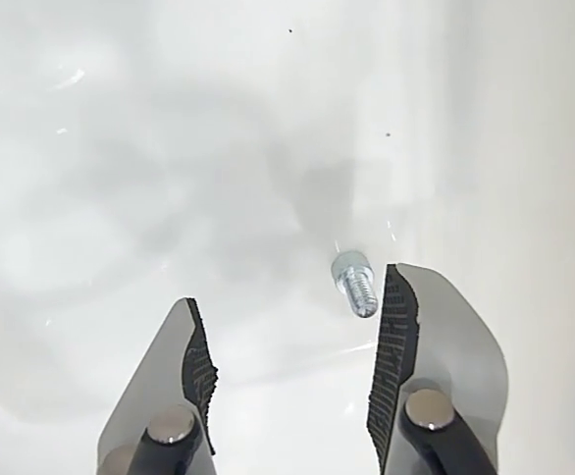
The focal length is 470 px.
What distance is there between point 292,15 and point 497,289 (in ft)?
0.372

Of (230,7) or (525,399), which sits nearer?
(230,7)

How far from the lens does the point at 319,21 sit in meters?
0.110

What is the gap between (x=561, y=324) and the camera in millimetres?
179

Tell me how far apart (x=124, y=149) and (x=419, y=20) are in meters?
0.076

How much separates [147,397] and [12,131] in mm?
71

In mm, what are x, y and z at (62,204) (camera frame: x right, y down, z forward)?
(-60, -8, 131)

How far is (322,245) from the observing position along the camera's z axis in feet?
0.477

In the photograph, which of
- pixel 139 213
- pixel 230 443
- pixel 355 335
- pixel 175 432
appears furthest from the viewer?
pixel 230 443

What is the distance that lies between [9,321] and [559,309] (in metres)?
0.195

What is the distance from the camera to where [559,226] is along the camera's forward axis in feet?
0.494

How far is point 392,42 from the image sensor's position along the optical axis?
11.4cm

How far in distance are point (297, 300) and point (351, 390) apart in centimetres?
5.9

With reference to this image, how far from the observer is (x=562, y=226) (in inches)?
5.93

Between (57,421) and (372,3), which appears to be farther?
(57,421)

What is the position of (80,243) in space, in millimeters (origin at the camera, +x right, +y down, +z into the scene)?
(-59, 3, 138)

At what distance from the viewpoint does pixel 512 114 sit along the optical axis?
127 mm

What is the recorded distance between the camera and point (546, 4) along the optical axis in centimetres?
11.2

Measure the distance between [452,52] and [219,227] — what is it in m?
0.076

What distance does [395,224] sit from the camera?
143 millimetres

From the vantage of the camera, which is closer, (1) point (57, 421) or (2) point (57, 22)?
(2) point (57, 22)

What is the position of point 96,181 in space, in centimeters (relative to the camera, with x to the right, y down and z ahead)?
(-5.0, -1.4, 12.8)

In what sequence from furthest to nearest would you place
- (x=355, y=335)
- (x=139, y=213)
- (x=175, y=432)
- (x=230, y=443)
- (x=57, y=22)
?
(x=230, y=443) > (x=355, y=335) > (x=139, y=213) > (x=57, y=22) > (x=175, y=432)
